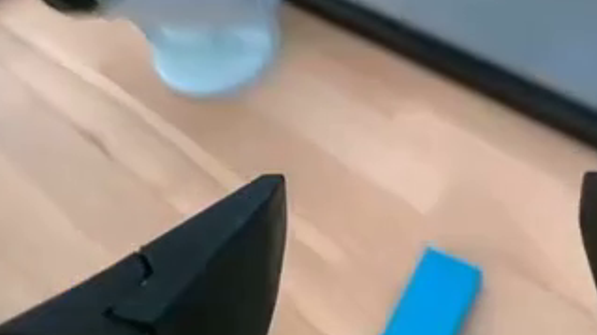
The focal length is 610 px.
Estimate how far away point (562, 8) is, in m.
1.68
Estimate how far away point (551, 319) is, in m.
0.33
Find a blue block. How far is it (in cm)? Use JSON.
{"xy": [433, 307], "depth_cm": 32.7}
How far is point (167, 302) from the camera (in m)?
0.06
